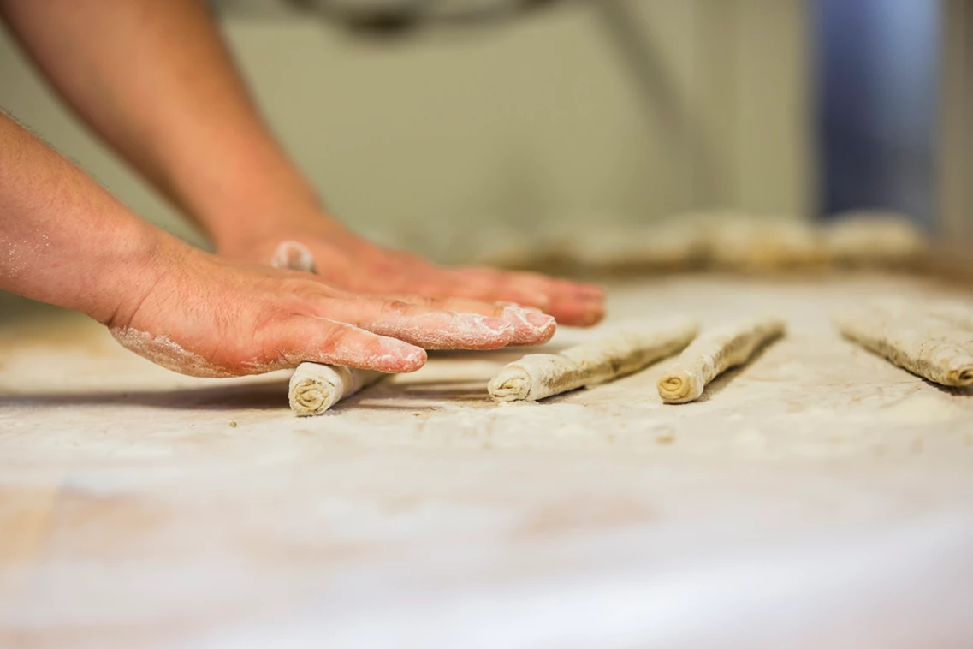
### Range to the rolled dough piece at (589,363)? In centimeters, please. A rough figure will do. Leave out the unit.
57

